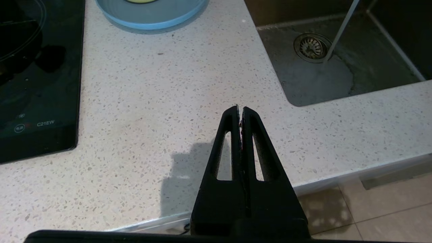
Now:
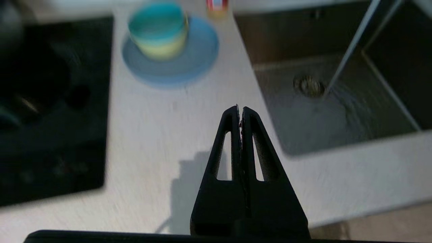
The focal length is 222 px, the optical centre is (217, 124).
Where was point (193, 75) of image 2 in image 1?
[181, 18]
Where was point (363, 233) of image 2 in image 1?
[364, 206]
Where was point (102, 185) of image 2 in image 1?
[74, 142]
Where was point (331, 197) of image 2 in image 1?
[346, 148]
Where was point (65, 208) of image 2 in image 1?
[30, 170]
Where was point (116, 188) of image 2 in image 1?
[91, 145]
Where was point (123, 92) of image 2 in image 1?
[99, 40]
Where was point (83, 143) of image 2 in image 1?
[50, 97]
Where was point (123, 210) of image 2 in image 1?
[100, 170]
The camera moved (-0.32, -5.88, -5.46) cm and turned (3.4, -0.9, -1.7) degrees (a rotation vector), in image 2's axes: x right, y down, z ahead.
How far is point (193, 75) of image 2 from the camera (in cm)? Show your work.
In image 1: (181, 18)
Lens distortion: small
With the camera's turn undone = (181, 18) rotated by (-3.4, 0.9, 1.7) degrees = (188, 33)
Disparity in y = 33 - 75 = -42 px
Pixels from centre = 33 - 124 = -91 px
Depth = (focal length × move down - pixels from centre × move ahead) / disparity = (222 × (-5.88) - (-91) × (-5.46)) / (-42) = (-1305.36 - 496.86) / (-42) = -1802.22 / (-42) = 42.9 cm
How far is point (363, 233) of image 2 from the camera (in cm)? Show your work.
In image 1: (364, 206)
Lens distortion: small
With the camera's turn undone = (364, 206) rotated by (-3.4, 0.9, 1.7) degrees = (370, 227)
Disparity in x = 370 - 363 = 7 px, too small to triangulate
Depth by eye ≈ 114.1 cm
